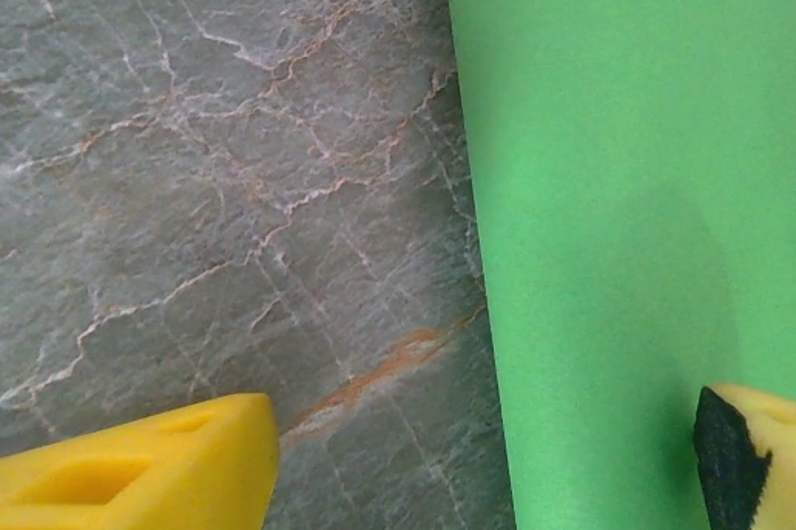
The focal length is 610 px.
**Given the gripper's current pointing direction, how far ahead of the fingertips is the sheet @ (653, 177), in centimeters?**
2.5 cm.

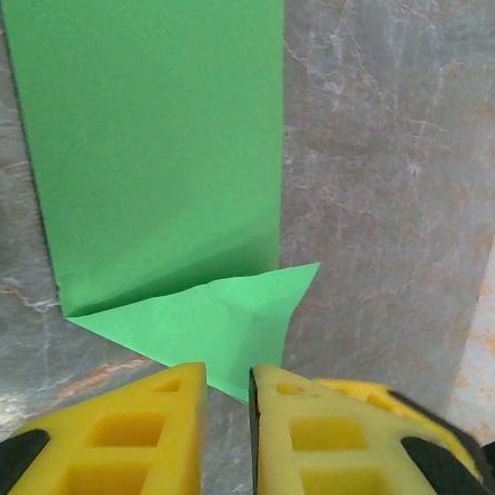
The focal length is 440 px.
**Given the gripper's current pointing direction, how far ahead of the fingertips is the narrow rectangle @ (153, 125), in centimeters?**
6.7 cm.

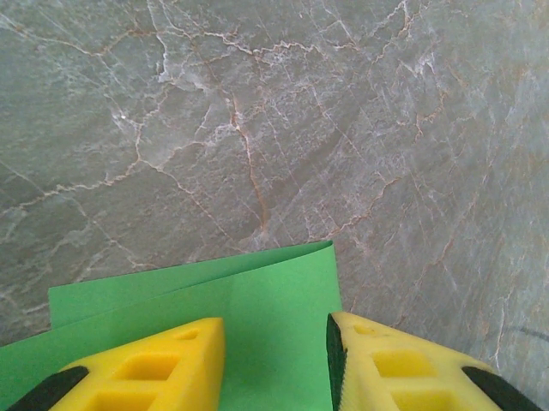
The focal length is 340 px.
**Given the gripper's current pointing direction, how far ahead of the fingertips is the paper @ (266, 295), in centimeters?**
1.6 cm.

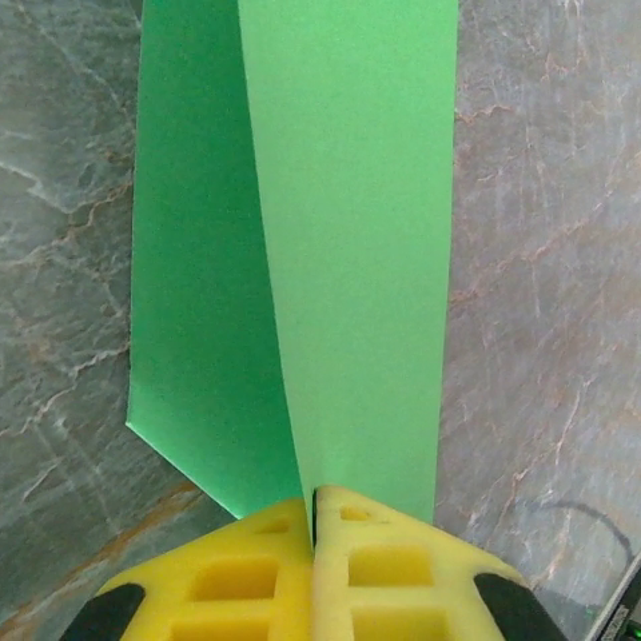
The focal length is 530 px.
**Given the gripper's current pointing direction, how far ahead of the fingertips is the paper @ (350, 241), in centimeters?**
4.4 cm.

